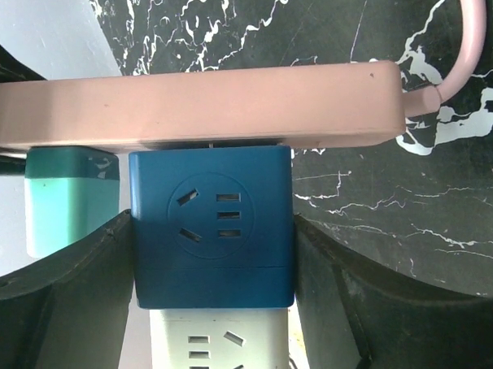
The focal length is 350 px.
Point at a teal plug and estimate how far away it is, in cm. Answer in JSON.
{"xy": [71, 173], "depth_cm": 14.3}
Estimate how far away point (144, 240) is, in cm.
12.9
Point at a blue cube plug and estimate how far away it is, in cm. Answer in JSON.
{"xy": [211, 193], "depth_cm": 12.8}
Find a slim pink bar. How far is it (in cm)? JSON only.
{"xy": [307, 106], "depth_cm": 13.2}
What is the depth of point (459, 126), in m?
0.156
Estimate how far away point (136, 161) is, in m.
0.133
